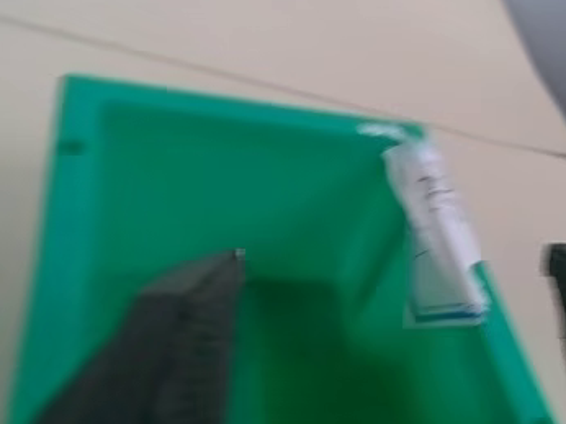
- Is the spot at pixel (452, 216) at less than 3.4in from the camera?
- no
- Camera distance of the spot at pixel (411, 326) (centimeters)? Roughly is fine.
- Close to 20cm.
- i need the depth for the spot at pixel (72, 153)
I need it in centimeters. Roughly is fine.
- It's roughly 18cm from the lens.
